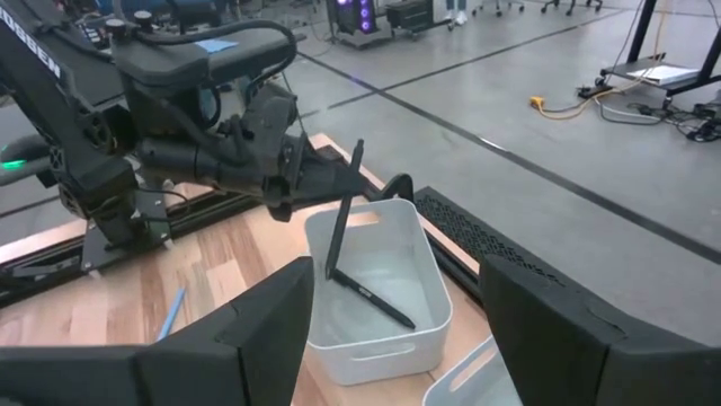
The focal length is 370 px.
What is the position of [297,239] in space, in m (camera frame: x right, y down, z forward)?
(-0.094, 0.052, 0.546)

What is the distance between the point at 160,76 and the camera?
26.6cm

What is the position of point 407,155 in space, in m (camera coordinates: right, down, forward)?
(0.299, -0.319, 2.363)

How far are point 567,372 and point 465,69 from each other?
375.7 centimetres

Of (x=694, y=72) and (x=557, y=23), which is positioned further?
(x=557, y=23)

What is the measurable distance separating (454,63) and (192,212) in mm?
3524

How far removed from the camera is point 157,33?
0.282 m

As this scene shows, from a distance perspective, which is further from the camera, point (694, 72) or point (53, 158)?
point (694, 72)

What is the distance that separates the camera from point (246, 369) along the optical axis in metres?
0.061

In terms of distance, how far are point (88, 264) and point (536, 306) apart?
61.6 centimetres

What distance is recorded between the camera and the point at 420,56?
3.871 metres

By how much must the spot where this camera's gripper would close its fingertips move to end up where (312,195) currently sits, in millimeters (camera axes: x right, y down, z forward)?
(-56, -27, 236)

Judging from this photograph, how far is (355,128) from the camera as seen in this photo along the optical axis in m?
2.759

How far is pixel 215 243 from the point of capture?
560 mm

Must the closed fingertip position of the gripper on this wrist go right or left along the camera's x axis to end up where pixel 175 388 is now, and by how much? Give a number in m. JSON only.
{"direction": "left", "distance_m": 0.032}

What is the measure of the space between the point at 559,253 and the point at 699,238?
0.588 meters

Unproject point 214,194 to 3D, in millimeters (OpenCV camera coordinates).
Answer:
(-256, -17, 638)

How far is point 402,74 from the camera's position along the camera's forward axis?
11.535 feet

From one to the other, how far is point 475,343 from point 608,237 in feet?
5.171

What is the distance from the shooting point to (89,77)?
331mm

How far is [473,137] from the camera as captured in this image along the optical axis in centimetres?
244.1

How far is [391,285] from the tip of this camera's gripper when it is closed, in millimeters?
352

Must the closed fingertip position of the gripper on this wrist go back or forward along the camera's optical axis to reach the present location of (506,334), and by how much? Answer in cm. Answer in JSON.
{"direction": "back", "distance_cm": 1.9}

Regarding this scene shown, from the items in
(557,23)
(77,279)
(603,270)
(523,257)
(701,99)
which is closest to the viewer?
(77,279)

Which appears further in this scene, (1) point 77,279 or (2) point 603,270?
(2) point 603,270

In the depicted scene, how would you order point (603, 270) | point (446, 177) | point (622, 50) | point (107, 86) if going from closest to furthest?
point (107, 86)
point (603, 270)
point (446, 177)
point (622, 50)

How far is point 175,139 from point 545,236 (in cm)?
169.4
